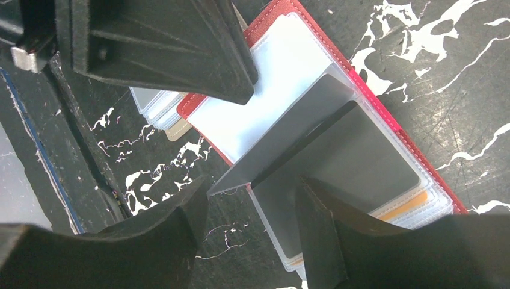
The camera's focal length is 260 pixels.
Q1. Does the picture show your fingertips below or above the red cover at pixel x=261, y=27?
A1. below

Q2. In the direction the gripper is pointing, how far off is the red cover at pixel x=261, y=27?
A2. approximately 6.6cm

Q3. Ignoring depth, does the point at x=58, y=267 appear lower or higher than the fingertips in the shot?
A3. lower

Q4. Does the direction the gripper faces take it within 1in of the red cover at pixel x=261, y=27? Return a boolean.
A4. false

